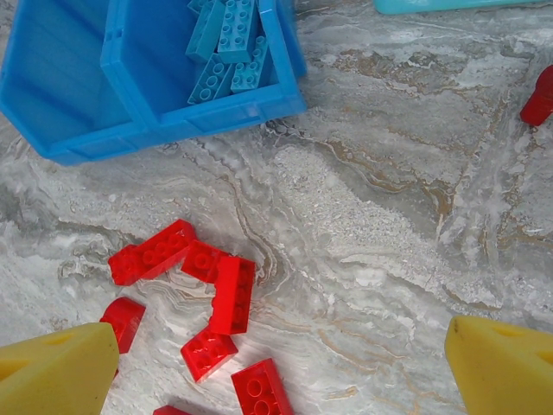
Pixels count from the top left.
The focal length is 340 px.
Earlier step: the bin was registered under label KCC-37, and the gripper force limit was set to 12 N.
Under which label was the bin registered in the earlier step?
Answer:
KCC-37
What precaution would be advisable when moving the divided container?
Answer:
Keep it level to avoid spilling its contents.
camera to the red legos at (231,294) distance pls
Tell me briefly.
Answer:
It's about 11.1 in away.
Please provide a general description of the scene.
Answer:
A blue divided container holding several light blue toy bricks stands on a grey and beige marbled surface. Several red toy bricks are scattered below it, and another red object is partly visible at the right edge. Yellow gripper fingers appear in the lower corners of the image.
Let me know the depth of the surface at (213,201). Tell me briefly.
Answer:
Approximately 13.8 in.
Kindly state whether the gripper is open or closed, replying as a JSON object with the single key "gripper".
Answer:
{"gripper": "open"}
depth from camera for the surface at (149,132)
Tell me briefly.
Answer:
I'd say 13.4 in.
